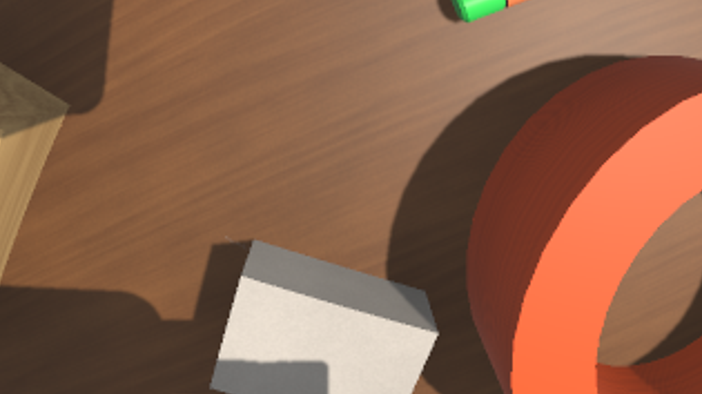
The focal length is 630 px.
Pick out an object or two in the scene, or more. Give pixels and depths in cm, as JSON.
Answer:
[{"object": "block", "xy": [324, 339], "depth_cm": 14.3}]

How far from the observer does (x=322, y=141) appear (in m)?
0.15

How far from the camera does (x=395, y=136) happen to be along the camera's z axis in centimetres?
15.4

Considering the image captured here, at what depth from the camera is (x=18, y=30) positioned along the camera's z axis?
143mm

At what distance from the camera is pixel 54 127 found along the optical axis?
0.15 m

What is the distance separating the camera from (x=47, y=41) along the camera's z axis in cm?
14.4

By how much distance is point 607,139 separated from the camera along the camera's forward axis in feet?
0.37

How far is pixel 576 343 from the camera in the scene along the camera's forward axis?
118 millimetres

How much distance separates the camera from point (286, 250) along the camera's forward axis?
0.16 meters
